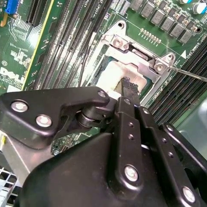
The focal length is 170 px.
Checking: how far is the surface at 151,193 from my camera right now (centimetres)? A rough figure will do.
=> 7 centimetres
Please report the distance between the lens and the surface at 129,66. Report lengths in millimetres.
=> 160 millimetres
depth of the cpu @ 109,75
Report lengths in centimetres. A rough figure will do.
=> 17 centimetres
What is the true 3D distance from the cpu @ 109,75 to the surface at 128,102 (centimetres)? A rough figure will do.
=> 5 centimetres
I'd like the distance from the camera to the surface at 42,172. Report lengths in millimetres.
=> 56 millimetres
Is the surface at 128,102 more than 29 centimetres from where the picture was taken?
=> nope
